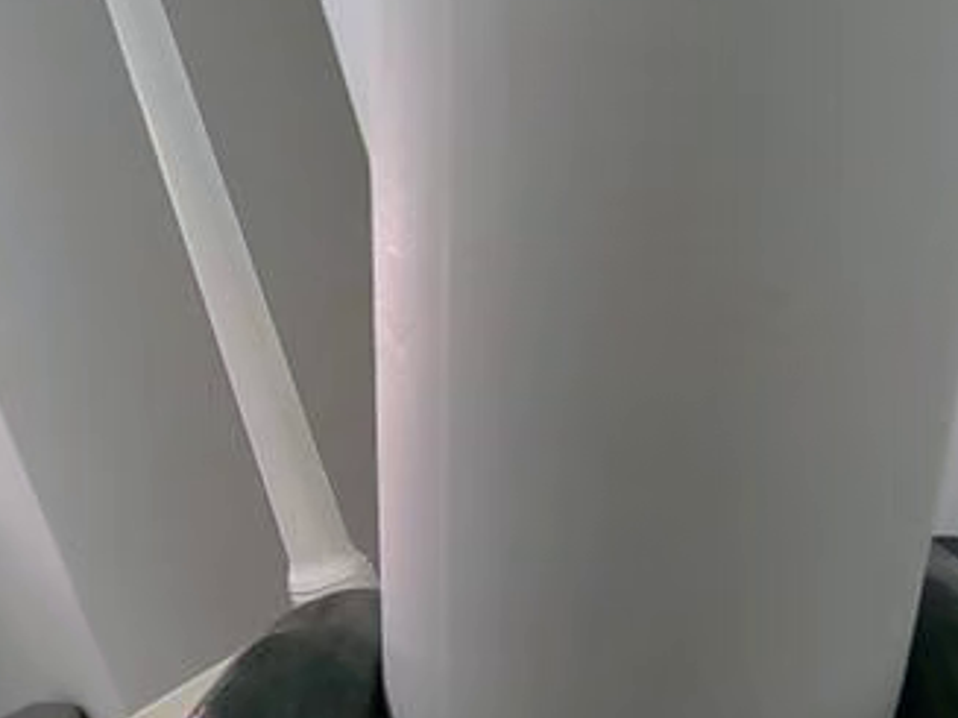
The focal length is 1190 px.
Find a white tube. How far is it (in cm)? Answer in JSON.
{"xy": [701, 54], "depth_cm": 5.6}
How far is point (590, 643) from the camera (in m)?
0.064
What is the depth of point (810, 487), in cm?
6.2
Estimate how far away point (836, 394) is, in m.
0.061
